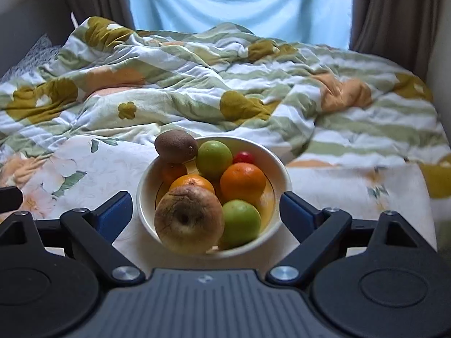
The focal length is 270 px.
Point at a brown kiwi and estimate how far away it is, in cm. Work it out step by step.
Location: (175, 146)
Edges: (158, 154), (194, 139)
Apparent span = sqrt((194 - 158)**2 + (154 - 139)**2) = 39 px
Actual span ~ 5.2 cm
Distance from the camera = focal length * actual span / apparent span = 270 * 5.2 / 39 = 36.0 cm
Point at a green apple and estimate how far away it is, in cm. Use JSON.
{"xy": [241, 216], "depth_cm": 27.7}
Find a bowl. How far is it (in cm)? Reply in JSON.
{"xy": [150, 187], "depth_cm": 35.4}
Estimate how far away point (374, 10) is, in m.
0.97
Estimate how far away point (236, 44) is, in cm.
109.4
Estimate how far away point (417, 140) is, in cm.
60.4
